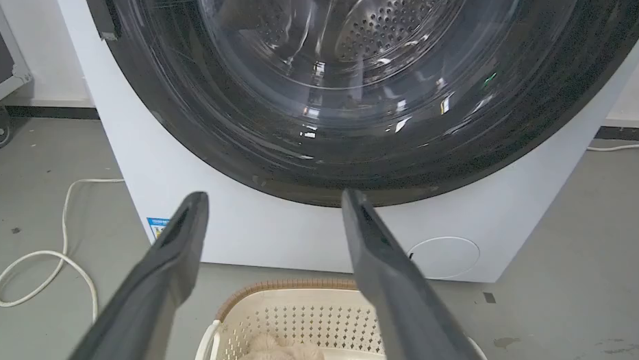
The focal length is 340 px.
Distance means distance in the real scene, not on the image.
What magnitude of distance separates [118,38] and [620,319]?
853mm

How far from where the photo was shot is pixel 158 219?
0.52 metres

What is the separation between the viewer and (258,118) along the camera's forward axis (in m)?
0.38

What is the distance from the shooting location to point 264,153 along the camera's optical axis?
0.38m

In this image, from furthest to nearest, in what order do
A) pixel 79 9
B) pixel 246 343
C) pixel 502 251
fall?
pixel 502 251
pixel 246 343
pixel 79 9

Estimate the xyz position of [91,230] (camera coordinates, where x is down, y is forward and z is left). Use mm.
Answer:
(108, 666, 491)

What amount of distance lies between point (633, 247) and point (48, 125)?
157.6cm

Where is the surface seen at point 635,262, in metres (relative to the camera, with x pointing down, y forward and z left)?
(0.161, 0.690, -0.618)

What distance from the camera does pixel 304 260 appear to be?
572 mm

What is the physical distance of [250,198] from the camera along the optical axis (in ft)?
1.58

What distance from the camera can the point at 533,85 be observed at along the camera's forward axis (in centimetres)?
32.7

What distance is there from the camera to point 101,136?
3.096 feet

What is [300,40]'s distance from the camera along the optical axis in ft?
1.27

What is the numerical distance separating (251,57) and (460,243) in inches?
15.99

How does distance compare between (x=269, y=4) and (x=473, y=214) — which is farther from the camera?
(x=473, y=214)

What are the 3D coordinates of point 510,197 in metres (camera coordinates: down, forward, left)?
(0.023, 0.469, -0.252)

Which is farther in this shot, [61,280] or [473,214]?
[61,280]

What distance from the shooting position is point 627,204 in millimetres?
816

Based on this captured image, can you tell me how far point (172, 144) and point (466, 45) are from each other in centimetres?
36.5

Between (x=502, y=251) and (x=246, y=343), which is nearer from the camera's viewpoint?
(x=246, y=343)

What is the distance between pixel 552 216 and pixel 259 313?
683 mm

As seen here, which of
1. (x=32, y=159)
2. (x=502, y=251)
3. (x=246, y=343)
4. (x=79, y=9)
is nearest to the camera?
(x=79, y=9)

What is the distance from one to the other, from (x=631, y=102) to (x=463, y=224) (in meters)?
0.83
